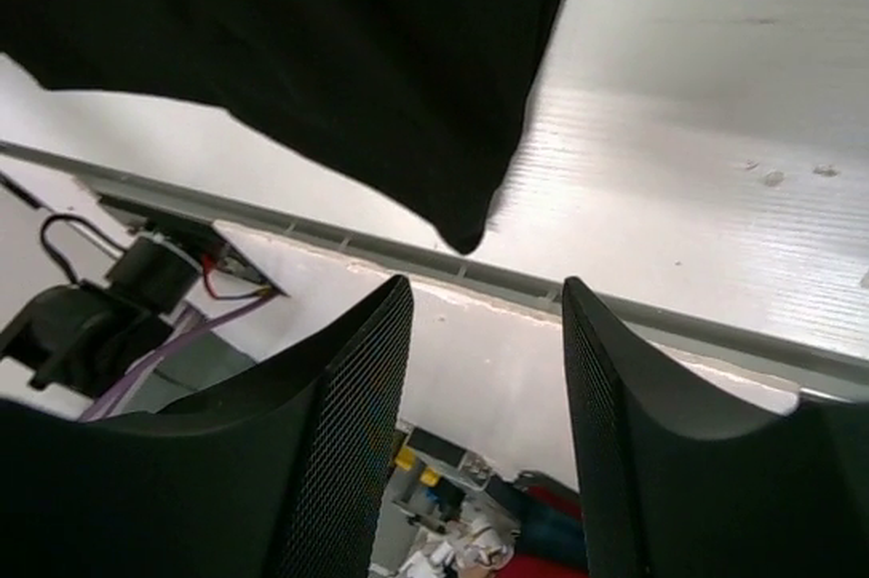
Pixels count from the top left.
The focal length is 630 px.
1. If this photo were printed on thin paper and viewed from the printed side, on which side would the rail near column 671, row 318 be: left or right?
Right
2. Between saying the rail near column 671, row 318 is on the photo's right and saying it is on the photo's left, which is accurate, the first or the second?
The first
